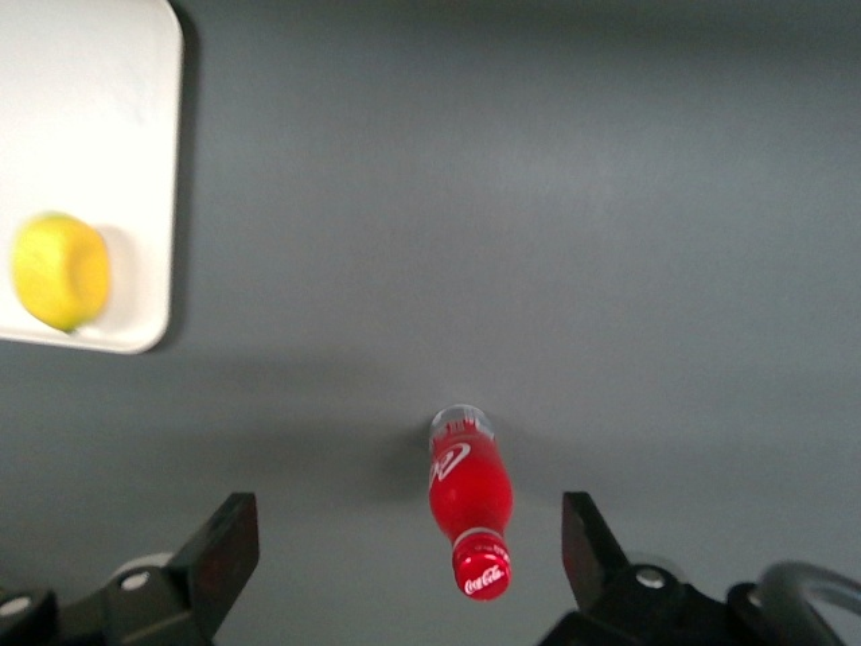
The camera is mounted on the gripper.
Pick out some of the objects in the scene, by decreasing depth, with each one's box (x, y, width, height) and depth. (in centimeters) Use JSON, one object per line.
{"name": "white tray", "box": [0, 0, 183, 354], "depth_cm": 37.8}
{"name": "yellow lemon", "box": [12, 213, 98, 119], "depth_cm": 35.2}
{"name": "red coca-cola bottle", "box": [429, 405, 85, 195], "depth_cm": 27.9}

